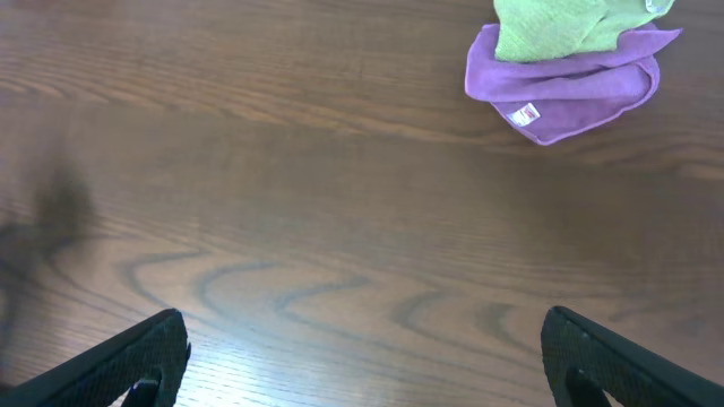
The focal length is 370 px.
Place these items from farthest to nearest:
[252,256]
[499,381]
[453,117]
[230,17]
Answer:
1. [230,17]
2. [453,117]
3. [252,256]
4. [499,381]

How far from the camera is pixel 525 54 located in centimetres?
44.5

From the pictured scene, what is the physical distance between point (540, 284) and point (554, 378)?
35.4cm

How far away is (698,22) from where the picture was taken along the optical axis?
48.1 centimetres

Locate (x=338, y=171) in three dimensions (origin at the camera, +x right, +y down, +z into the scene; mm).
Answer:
(-25, -38, 459)

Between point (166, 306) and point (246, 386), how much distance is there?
0.132m

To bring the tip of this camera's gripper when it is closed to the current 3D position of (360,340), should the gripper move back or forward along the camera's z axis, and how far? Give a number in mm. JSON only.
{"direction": "forward", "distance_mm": 305}

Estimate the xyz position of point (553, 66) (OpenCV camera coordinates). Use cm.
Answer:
(23.5, -16.4, 44.0)

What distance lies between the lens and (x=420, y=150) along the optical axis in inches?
18.03

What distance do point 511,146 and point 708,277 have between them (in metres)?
0.247

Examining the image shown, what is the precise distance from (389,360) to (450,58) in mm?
388

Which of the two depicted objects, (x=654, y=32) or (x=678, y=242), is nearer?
(x=678, y=242)

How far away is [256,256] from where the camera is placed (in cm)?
43.5

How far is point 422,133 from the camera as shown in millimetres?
464

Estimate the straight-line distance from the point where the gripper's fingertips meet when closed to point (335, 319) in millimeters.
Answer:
329

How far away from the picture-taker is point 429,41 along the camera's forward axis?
504 millimetres

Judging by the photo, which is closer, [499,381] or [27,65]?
[499,381]

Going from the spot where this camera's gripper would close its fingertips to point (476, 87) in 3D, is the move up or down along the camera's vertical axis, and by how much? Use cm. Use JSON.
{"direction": "up", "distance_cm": 17.3}

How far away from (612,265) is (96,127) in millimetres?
675

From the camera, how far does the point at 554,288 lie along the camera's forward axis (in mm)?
400

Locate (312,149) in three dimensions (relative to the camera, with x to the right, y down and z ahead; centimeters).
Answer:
(-5.9, -6.6, 46.9)

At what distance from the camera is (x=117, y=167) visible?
0.484 m

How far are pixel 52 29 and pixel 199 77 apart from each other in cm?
26.8

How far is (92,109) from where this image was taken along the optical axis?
51.4 cm

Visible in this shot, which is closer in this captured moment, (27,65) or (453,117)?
(453,117)

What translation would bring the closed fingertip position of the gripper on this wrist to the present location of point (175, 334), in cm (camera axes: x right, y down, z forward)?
(-4.6, -0.1, -0.3)

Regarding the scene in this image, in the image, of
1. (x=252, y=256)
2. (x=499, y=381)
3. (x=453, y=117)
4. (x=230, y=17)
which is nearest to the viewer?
(x=499, y=381)
